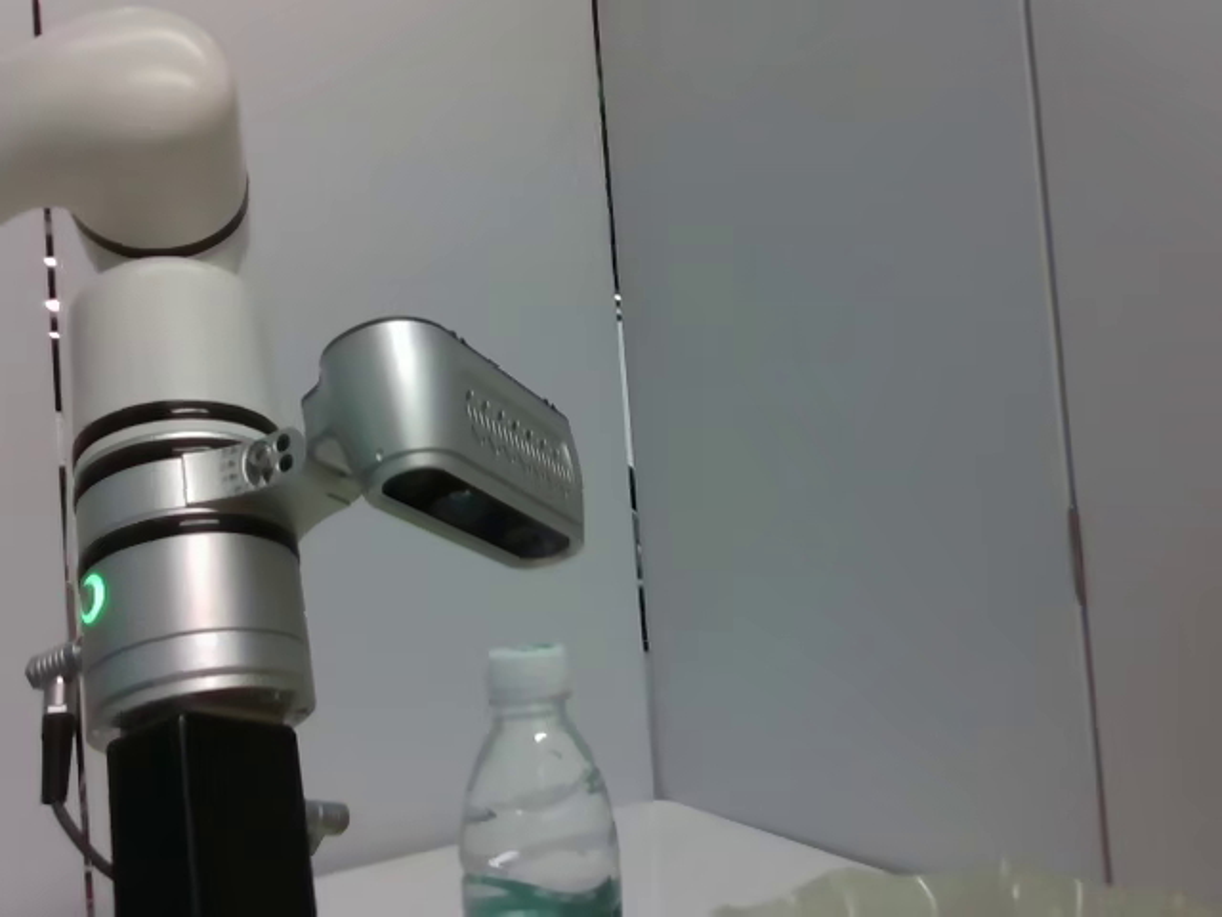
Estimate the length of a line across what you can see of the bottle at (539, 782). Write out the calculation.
Actual span ≈ 5.1 cm
Opposite edges: (468, 786), (601, 780)
Span in the image = √((601 - 468)² + (786 - 780)²) = 133 px
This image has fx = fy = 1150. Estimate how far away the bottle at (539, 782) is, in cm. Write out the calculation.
Distance = focal length · actual span / span in the image = 1150 · 5.1 / 133 = 44.1 cm
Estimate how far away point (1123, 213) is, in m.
0.55
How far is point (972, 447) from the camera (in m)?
0.63
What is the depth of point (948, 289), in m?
0.64
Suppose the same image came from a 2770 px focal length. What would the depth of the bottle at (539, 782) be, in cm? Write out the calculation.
Distance = focal length · actual span / span in the image = 2770 · 5.1 / 133 = 106.2 cm
